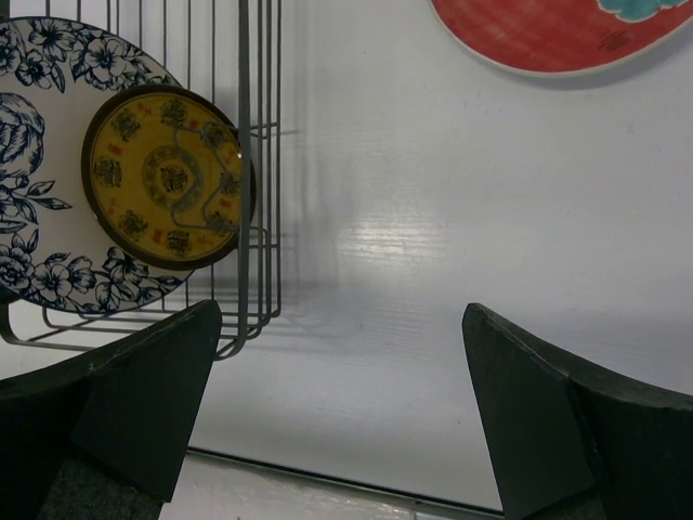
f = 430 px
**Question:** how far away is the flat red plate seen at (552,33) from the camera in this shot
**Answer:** About 31 centimeters from the camera.

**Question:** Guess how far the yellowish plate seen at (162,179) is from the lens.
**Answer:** Estimated at 34 centimeters.

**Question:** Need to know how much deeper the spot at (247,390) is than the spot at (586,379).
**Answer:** By about 33 centimeters.

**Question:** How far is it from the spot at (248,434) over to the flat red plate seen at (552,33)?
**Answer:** 43 centimeters or so.

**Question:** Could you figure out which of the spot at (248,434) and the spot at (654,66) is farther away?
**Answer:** Farther: the spot at (248,434)

